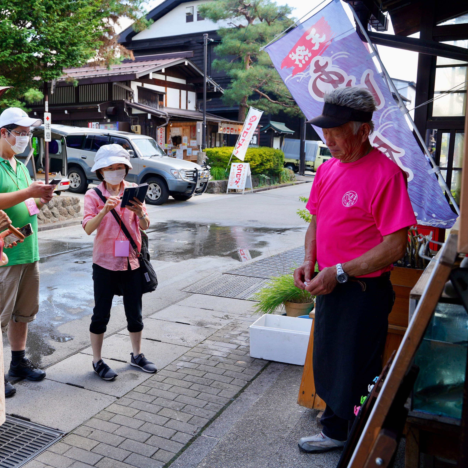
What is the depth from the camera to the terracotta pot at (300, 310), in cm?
469.1
